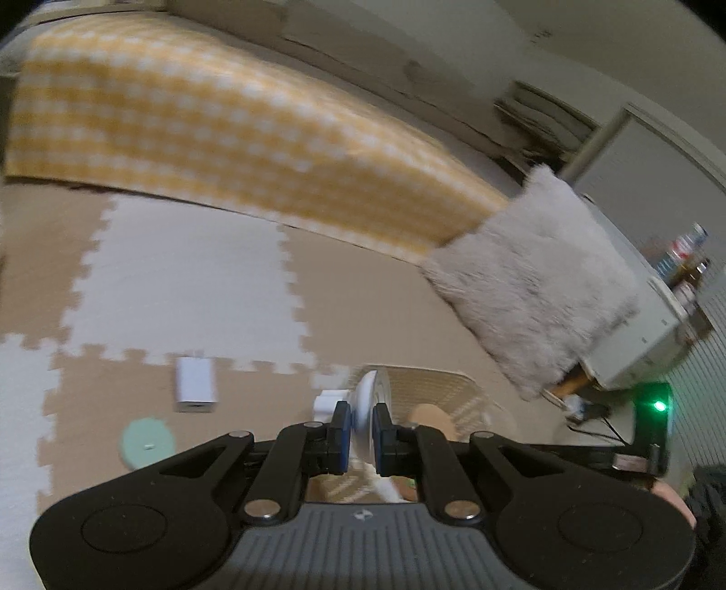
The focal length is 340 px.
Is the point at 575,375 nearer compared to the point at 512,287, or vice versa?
the point at 512,287

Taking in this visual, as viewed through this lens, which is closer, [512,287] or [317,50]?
[512,287]

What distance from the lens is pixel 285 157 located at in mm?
437

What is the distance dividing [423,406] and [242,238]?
13.95 inches

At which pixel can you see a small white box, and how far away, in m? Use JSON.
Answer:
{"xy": [196, 384], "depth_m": 0.278}

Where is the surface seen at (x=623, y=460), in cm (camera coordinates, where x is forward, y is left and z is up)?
(19.9, -21.3, -10.6)

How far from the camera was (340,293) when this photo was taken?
515mm

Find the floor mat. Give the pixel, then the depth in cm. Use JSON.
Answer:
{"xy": [173, 291], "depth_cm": 35.2}

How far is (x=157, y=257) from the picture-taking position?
0.37 m

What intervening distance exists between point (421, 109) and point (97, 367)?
1.75 m

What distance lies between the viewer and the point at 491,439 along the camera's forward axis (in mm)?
92

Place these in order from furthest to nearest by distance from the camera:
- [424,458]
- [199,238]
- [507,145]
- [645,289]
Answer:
[507,145]
[645,289]
[199,238]
[424,458]

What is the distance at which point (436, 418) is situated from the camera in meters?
0.38

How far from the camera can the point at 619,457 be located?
0.20 meters

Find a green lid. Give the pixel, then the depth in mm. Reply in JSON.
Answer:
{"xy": [148, 443], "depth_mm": 227}

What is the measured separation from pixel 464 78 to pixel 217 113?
2007mm

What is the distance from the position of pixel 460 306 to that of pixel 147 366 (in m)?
0.56

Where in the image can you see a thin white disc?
(366, 409)

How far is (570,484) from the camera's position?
0.06 metres

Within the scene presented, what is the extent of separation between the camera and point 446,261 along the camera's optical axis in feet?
2.21

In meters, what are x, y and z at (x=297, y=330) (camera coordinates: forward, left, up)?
(0.421, 0.080, 0.000)

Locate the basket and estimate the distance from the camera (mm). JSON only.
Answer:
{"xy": [436, 386], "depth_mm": 371}
